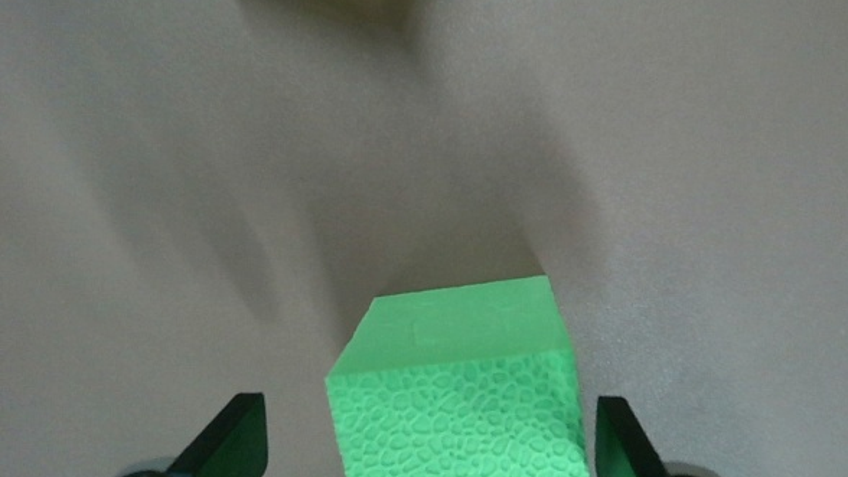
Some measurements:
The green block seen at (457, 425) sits 3.6 centimetres from the gripper's fingertips.
